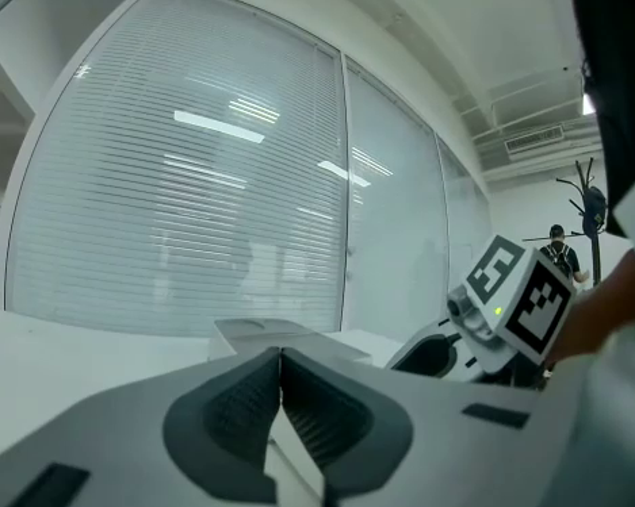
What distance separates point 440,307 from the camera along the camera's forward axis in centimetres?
135.5

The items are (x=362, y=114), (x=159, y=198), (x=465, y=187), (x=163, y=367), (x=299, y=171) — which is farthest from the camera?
(x=465, y=187)

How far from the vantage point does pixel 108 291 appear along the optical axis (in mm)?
343

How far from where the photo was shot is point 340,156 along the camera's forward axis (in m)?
0.841

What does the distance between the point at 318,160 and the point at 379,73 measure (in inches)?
41.75

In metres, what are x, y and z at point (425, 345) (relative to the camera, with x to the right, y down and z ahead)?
(0.122, 0.100, 0.211)

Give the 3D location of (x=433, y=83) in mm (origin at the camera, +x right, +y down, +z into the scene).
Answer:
(1434, -1916, 1846)

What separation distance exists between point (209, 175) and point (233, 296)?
0.370m

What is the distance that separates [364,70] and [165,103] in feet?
3.968

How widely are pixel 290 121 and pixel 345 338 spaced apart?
2.720 feet

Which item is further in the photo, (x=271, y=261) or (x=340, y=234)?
(x=340, y=234)

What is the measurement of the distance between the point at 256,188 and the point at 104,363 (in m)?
0.593

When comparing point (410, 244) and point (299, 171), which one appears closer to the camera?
point (299, 171)

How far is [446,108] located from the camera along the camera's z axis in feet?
6.234

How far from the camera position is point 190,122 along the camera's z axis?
0.478 meters

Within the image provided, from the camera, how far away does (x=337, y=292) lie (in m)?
0.788

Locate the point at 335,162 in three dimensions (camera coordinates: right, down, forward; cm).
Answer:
(8.2, -37.8, 82.0)

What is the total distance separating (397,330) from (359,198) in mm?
695

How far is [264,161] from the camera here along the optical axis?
62.9 cm

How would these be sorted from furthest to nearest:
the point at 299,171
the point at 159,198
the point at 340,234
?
the point at 340,234 > the point at 299,171 > the point at 159,198

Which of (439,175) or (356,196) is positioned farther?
(439,175)

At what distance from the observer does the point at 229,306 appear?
0.542 metres

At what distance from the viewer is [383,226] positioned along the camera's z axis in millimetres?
983
